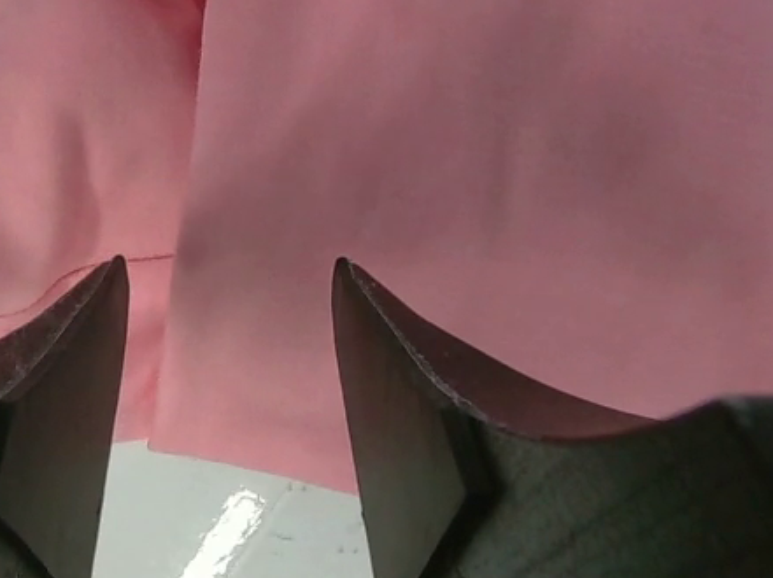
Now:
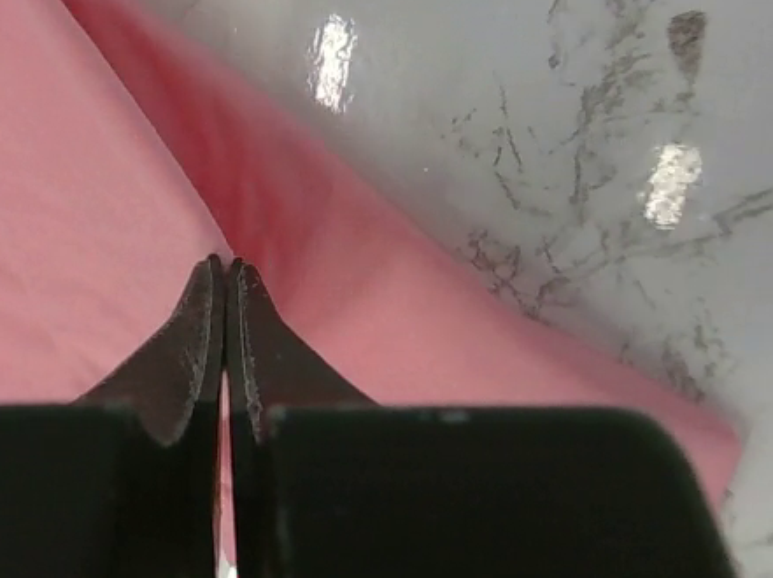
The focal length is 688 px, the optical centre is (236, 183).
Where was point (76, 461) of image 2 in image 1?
on the gripper
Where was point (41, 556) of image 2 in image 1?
on the gripper
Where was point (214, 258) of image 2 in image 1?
moved
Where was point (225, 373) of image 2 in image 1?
on the gripper
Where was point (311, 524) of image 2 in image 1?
on the gripper
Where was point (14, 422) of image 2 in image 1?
on the gripper
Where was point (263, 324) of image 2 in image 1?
on the gripper
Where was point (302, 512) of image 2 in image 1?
on the gripper
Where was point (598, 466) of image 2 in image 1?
on the gripper
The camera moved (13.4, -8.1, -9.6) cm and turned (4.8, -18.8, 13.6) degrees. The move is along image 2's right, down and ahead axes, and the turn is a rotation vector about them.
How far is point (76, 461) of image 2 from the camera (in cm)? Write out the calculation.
Match in image 1: it moves with the camera, so can't triangulate
Estimated depth ≈ 3.2 cm
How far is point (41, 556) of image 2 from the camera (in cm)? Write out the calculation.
Match in image 1: it moves with the camera, so can't triangulate
Estimated depth ≈ 3.0 cm
